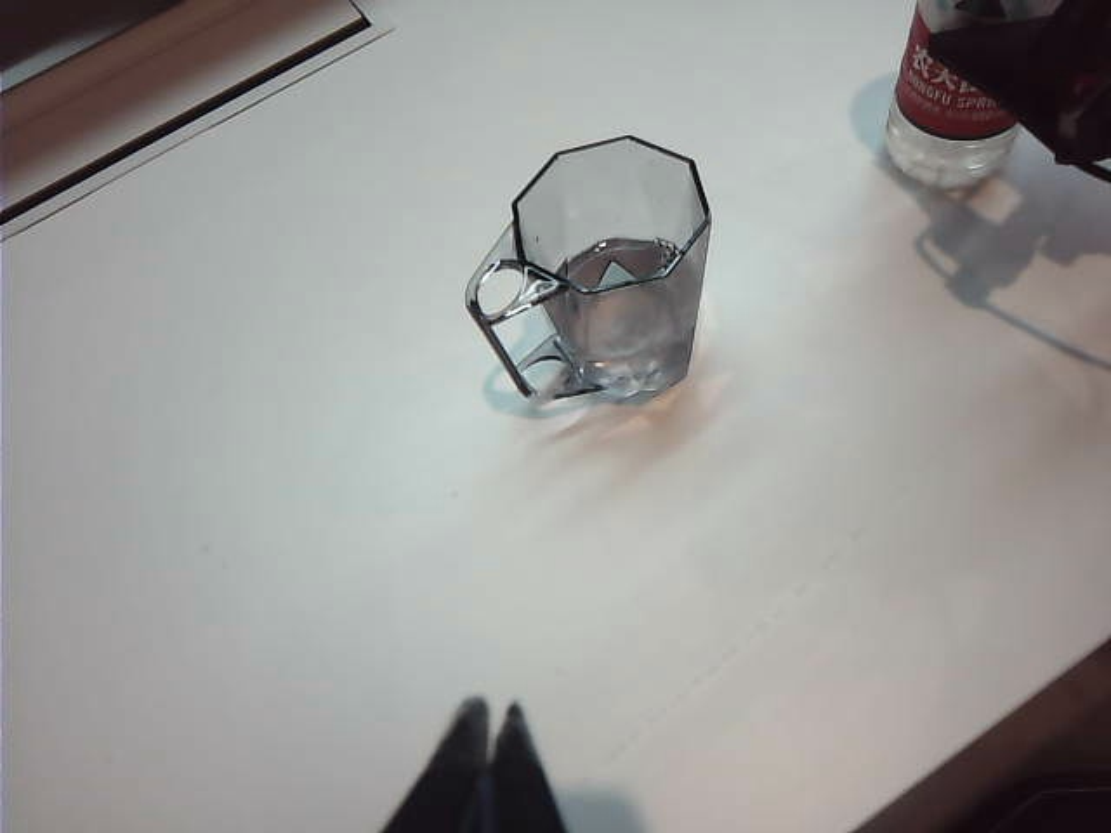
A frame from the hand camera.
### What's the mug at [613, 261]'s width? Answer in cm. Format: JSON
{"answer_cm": 8.9}

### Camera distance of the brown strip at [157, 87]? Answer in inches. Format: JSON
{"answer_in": 22.3}

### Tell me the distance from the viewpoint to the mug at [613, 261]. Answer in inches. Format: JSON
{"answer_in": 15.4}

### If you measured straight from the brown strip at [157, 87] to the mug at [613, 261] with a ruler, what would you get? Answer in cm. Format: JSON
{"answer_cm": 39.6}

